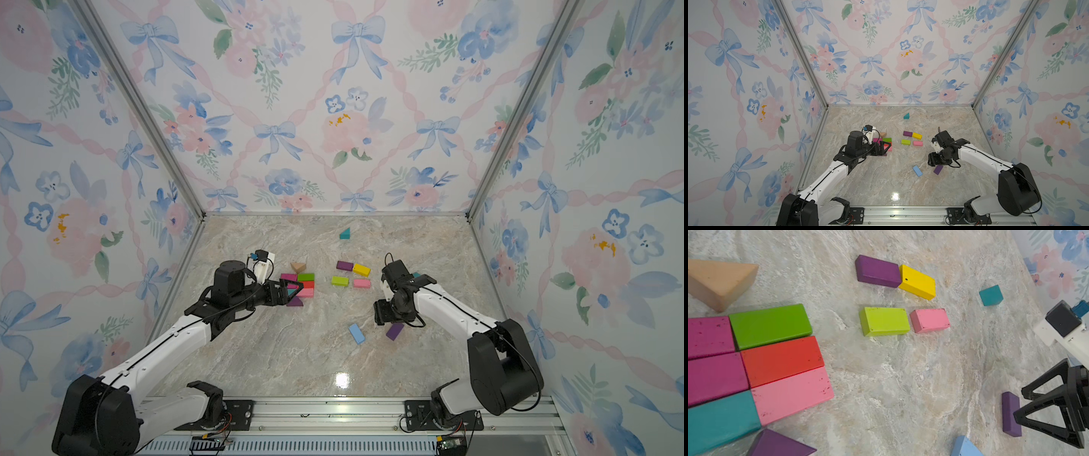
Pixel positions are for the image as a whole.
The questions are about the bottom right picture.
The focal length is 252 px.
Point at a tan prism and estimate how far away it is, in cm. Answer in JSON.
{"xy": [713, 280], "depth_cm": 19.2}
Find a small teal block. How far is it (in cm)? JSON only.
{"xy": [991, 296], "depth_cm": 48.9}
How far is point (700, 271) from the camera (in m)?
0.189
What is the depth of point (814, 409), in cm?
23.3
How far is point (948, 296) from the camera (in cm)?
42.4
